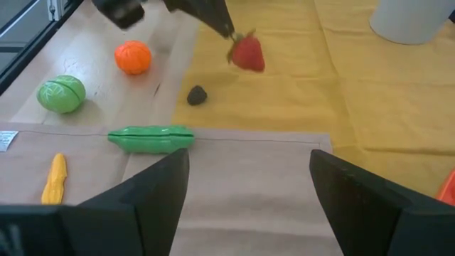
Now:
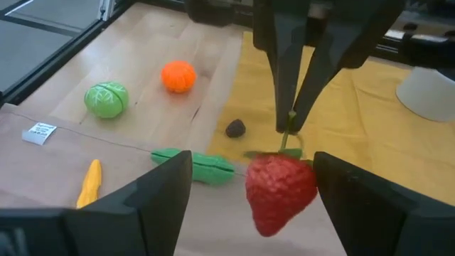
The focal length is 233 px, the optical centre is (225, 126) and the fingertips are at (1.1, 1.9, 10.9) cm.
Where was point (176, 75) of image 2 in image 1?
[128, 55]
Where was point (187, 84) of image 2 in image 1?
[142, 63]
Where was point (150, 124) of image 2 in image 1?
[111, 109]
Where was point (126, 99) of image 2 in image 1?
[81, 90]
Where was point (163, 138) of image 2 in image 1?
[126, 120]
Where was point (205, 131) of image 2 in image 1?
[167, 105]
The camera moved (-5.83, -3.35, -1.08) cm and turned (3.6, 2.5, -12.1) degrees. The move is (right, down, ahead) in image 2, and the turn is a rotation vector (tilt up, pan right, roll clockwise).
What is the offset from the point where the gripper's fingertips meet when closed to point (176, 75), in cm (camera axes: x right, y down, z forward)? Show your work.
Match in image 1: (128, 55)
Lens distortion: small
Corrected for the turn = (128, 55) rotated by (-3.6, -2.5, 12.1) degrees = (134, 50)
Disparity in x = 134 - 176 = -42 px
Pixels from centre = 134 - 225 = -91 px
Depth = (focal length * move right - pixels from centre * move ahead) / disparity = (233 * (-5.83) - (-91) * (-1.08)) / (-42) = (-1358.39 - 98.28) / (-42) = -1456.67 / (-42) = 34.7 cm
Right of the camera ~ -7.4 cm
Down from the camera ~ -7.8 cm
From the fingertips = (right, down, depth) - fingertips = (-7.4, -7.8, 34.7) - (1.1, 1.9, 10.9) = (-8.5, -9.7, 23.8) cm
Would the fingertips close on that exact spot? no
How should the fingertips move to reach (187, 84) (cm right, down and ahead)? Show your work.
Match in image 1: (142, 63)
Lens distortion: small
Corrected for the turn = (142, 63) rotated by (-3.6, -2.5, 12.1) degrees = (146, 61)
Disparity in x = 146 - 187 = -41 px
Pixels from centre = 146 - 225 = -79 px
Depth = (focal length * move right - pixels from centre * move ahead) / disparity = (233 * (-5.83) - (-79) * (-1.08)) / (-41) = (-1358.39 - 85.32) / (-41) = -1443.71 / (-41) = 35.2 cm
Right of the camera = (x - centre x) * depth / focal length = (187 - 225) * 35.2 / 233 = -5.7 cm
Down from the camera = (y - centre y) * depth / focal length = (84 - 126) * 35.2 / 233 = -6.3 cm
From the fingertips = (right, down, depth) - fingertips = (-5.7, -6.3, 35.2) - (1.1, 1.9, 10.9) = (-6.8, -8.2, 24.3) cm
Would the fingertips close on that exact spot? no
